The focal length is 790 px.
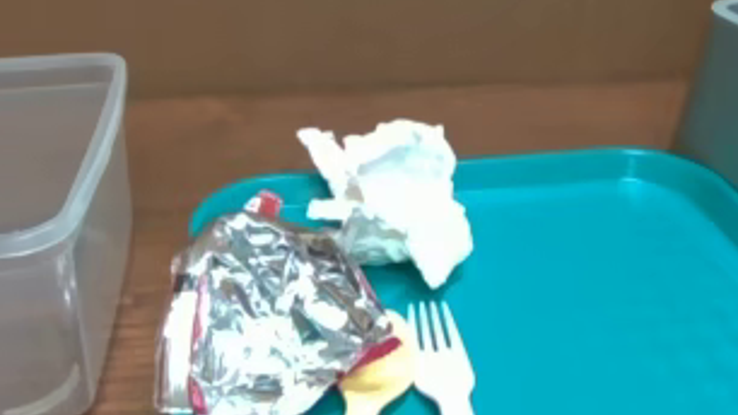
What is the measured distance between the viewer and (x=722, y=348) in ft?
1.167

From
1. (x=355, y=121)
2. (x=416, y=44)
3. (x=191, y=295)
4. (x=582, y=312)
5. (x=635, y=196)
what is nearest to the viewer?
(x=191, y=295)

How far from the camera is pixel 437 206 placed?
1.285 ft

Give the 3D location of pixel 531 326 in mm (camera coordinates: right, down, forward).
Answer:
(75, 55, 368)

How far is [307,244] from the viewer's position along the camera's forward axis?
0.331 metres

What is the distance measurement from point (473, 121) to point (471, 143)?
3.6cm

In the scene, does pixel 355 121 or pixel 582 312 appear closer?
pixel 582 312

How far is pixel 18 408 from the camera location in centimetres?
30.8

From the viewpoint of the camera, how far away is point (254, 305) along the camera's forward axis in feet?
1.044

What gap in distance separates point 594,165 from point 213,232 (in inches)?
9.76

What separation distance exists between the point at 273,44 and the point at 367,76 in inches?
3.06

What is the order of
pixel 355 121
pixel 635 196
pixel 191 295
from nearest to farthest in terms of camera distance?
pixel 191 295 → pixel 635 196 → pixel 355 121

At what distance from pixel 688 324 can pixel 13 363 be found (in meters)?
0.294

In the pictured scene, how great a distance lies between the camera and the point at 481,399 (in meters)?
0.328

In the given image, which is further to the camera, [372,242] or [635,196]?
[635,196]

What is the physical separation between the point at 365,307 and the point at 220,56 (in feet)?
1.139

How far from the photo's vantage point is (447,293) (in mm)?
389

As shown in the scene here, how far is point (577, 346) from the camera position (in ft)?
1.172

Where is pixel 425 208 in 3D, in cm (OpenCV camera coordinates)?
(2.7, 0.0, 38.7)

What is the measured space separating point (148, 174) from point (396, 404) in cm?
25.6

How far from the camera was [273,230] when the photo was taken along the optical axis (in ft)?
1.108

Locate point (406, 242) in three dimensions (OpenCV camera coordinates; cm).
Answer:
(1.7, 1.7, 37.5)

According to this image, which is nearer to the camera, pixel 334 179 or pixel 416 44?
pixel 334 179
